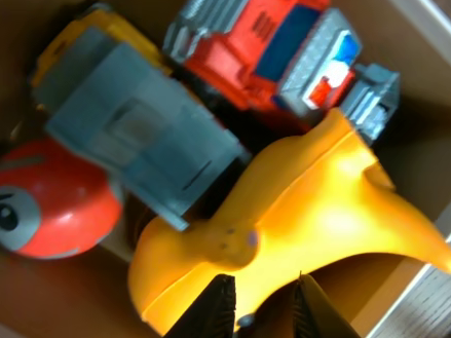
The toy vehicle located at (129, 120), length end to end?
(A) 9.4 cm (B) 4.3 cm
A
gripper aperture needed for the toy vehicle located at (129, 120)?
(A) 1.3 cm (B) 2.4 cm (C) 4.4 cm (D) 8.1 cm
C
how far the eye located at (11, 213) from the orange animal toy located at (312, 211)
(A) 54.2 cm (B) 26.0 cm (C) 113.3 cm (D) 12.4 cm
D
